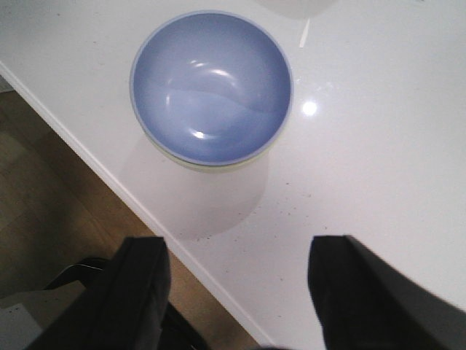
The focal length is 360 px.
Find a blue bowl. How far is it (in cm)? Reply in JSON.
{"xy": [211, 79], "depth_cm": 35.5}
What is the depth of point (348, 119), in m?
0.373
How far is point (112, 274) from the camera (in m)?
0.091
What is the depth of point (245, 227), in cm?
33.1
